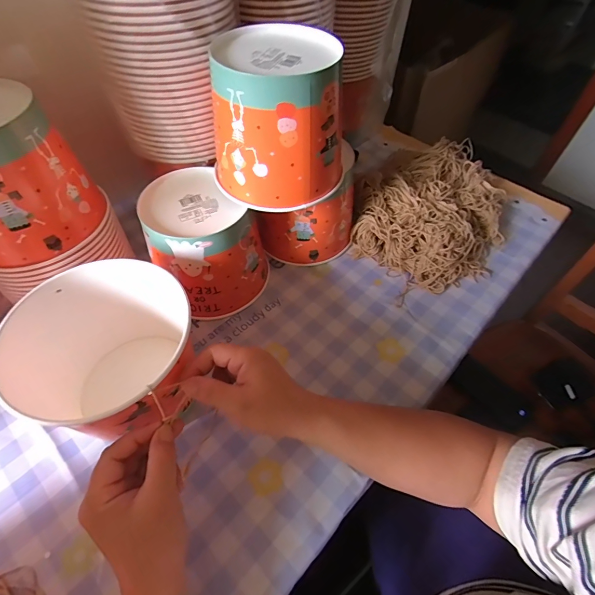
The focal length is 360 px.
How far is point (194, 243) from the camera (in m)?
0.407
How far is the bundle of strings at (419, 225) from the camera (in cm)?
57.9
